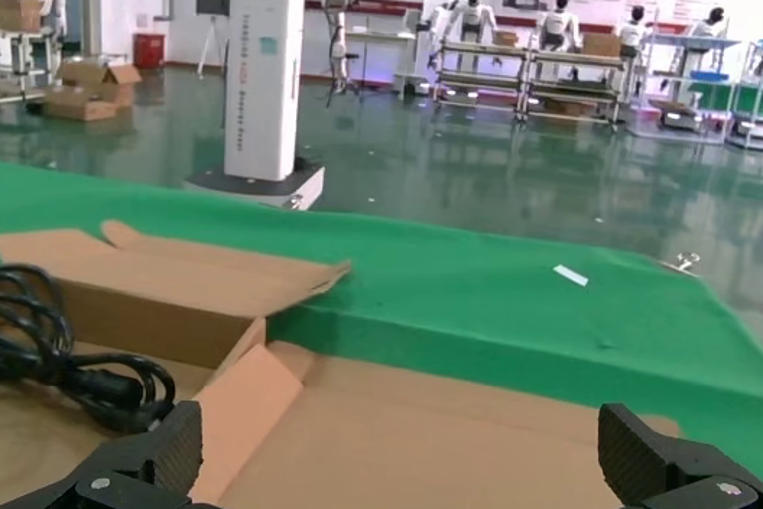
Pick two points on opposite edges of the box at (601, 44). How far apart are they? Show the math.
True span ≈ 33.1 cm
Edges: (584, 42), (619, 47)
Span in the image = √((619 − 584)² + (47 − 42)²) = 35 px
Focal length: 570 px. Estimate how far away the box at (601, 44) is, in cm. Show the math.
Depth = focal length × true span ÷ span in the image = 570 × 33.1 ÷ 35 = 539.1 cm
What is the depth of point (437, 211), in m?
3.220
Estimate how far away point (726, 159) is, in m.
4.871
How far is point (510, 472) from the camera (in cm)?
36.1
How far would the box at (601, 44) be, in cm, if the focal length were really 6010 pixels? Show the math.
Depth = focal length × true span ÷ span in the image = 6010 × 33.1 ÷ 35 = 5683.7 cm
